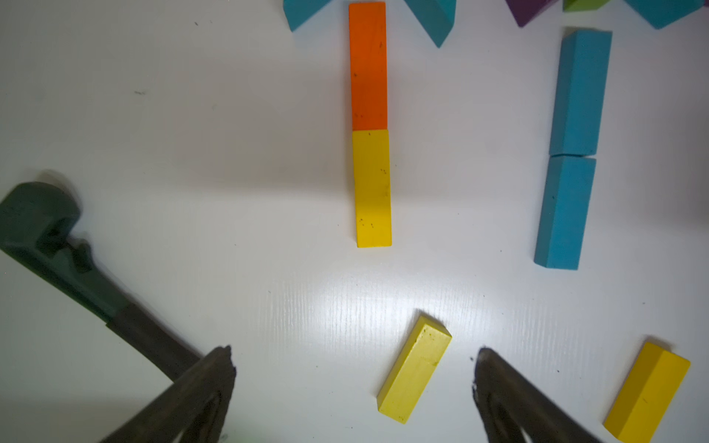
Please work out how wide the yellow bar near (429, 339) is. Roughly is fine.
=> about 3 centimetres
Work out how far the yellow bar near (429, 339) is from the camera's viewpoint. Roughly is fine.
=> about 22 centimetres
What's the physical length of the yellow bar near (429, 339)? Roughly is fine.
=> about 9 centimetres
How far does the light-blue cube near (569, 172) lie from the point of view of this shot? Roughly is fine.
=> about 21 centimetres
